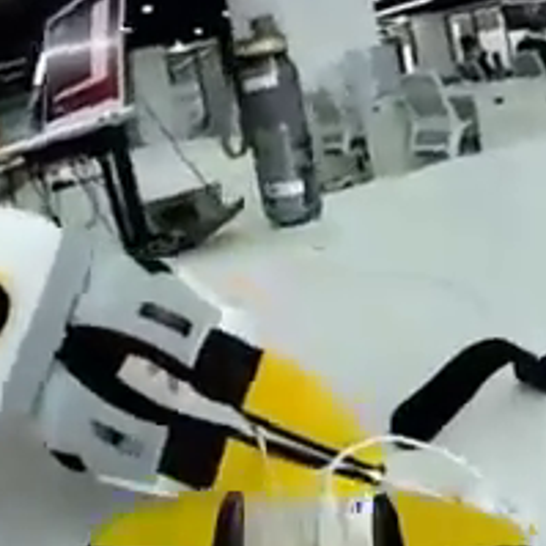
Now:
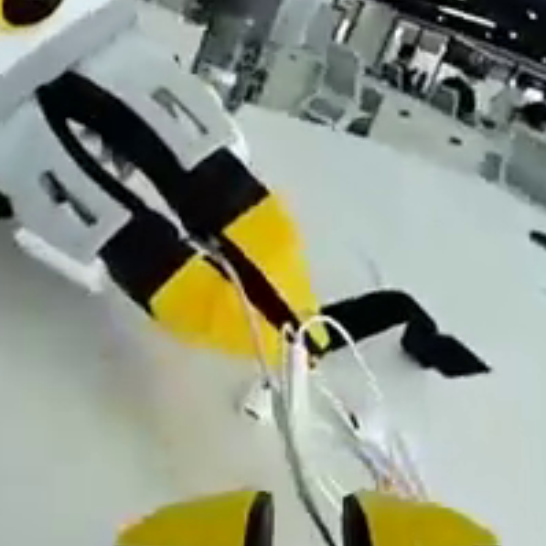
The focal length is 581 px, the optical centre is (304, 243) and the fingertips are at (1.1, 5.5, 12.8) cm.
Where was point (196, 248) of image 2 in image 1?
[238, 422]
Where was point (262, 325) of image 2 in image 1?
[306, 471]
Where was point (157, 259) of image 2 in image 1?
[202, 455]
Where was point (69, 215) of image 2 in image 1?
[126, 448]
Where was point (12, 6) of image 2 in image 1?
out of view
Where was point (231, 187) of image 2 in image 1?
[229, 365]
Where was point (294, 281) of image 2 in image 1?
[322, 415]
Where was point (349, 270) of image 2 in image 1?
[460, 321]
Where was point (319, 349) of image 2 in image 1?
[376, 466]
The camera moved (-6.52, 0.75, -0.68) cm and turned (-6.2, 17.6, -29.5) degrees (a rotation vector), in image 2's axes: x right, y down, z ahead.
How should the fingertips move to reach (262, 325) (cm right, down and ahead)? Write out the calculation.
Match in image 1: (306, 471)
Lens distortion: significant, but it mostly cancels in the depth
Without the rotation = (306, 471) rotated by (6.2, -17.6, 29.5) degrees = (29, 342)
Shift in x = 29 - 262 = -233 px
Pixels from centre = 29 - 304 = -275 px
Depth = (focal length * move right - pixels from centre * move ahead) / shift = (581 * (-6.52) - (-275) * (-0.68)) / (-233) = (-3788.12 - 187) / (-233) = -3975.12 / (-233) = 17.1 cm
Right of the camera = (x - centre x) * depth / focal length = (262 - 304) * 17.1 / 581 = -1.2 cm
Down from the camera = (y - centre y) * depth / focal length = (325 - 243) * 17.1 / 581 = 2.4 cm
From the fingertips = (right, down, depth) - fingertips = (-1.2, 2.4, 17.1) - (1.1, 5.5, 12.8) = (-2.3, -3.1, 4.3) cm
Would closing now pinch that exact spot? no
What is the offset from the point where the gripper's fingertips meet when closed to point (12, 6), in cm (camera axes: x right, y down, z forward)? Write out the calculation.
Match in image 1: out of view, so can't triangulate
Depth by eye ≈ 13.6 cm
Right of the camera ≈ -8.1 cm
Down from the camera ≈ -6.5 cm
From the fingertips = (right, down, depth) - fingertips = (-8.1, -6.5, 13.6) - (1.1, 5.5, 12.8) = (-9.2, -12.0, 0.8) cm
Would closing now pinch that exact spot? no
